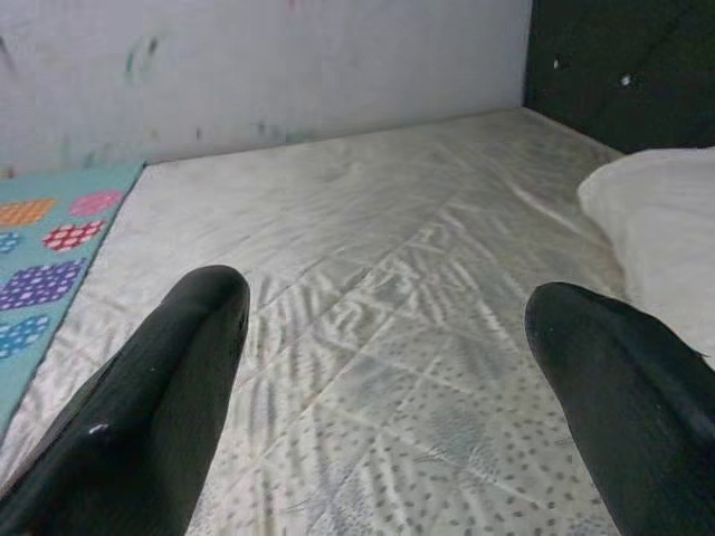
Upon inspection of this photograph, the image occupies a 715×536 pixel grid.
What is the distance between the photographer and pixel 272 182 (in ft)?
3.614

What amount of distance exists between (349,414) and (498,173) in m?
0.742

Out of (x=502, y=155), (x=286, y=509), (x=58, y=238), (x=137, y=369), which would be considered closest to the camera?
(x=137, y=369)

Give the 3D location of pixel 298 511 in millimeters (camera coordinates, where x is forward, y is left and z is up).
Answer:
(435, 62, -229)

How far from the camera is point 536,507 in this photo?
42.5cm

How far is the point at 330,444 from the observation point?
49.3 cm

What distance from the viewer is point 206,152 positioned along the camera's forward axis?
128.9 cm

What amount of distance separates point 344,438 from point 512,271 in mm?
398

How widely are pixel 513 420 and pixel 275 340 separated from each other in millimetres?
324

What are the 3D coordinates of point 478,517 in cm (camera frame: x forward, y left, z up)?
(42.2, -10.6, -22.7)

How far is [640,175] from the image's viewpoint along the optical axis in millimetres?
757

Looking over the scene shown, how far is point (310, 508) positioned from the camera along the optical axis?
0.437m

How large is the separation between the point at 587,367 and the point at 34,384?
709mm

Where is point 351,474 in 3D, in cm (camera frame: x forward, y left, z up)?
(46.4, 1.2, -20.5)

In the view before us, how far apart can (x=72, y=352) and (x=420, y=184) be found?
738mm

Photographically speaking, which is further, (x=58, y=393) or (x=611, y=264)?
(x=611, y=264)

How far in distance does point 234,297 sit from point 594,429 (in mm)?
71

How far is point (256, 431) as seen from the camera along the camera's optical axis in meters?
0.513

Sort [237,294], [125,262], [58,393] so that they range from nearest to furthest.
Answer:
[237,294]
[58,393]
[125,262]

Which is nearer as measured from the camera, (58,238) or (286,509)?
(286,509)

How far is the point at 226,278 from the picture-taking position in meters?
0.092

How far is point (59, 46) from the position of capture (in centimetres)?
108.2

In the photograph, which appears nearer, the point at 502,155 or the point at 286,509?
the point at 286,509
